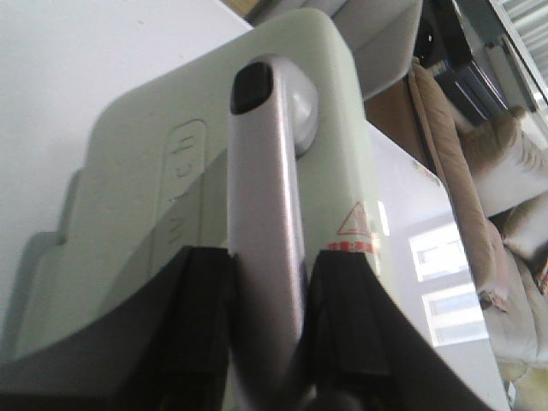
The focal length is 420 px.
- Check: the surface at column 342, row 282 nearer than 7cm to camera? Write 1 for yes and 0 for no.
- 0
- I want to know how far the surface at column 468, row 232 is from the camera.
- 137.3cm
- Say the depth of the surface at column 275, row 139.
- 11.7cm
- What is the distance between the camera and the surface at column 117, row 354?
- 6.8cm
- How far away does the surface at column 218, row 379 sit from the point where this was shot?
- 7.6cm
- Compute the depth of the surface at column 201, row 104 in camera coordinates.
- 20.7cm
